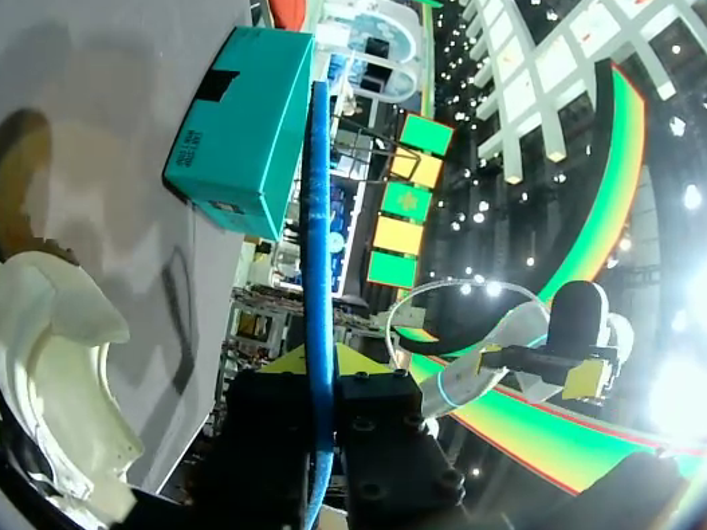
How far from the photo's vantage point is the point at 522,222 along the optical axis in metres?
4.81

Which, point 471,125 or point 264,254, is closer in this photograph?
point 264,254

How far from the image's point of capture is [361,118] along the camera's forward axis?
636.0 cm

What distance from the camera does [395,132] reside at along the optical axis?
649.7 cm

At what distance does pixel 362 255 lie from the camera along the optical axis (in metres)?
7.21

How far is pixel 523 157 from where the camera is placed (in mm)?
4843

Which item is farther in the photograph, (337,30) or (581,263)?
(337,30)

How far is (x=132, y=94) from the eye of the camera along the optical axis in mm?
176

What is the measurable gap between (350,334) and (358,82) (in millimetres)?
5618

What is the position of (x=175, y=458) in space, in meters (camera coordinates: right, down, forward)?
(-0.403, 0.467, 0.451)

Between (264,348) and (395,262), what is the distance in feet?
17.77

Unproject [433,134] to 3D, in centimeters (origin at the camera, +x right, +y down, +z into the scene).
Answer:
(204.9, -319.8, 635.9)

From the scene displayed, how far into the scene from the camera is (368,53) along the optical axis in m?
5.04

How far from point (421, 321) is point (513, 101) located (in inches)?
223.94

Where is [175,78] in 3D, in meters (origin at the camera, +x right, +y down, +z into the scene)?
(-0.216, -0.223, 0.239)

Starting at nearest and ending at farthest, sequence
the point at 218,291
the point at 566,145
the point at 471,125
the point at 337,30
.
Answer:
the point at 218,291
the point at 566,145
the point at 337,30
the point at 471,125

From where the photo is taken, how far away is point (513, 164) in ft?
15.71

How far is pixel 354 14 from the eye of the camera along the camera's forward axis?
13.628 feet

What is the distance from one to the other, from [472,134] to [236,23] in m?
7.44

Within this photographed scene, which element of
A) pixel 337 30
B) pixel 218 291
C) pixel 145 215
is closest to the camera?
pixel 145 215

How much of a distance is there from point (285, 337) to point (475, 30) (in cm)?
888.1

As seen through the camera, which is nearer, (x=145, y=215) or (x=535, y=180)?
(x=145, y=215)

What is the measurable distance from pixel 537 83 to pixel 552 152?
1528mm
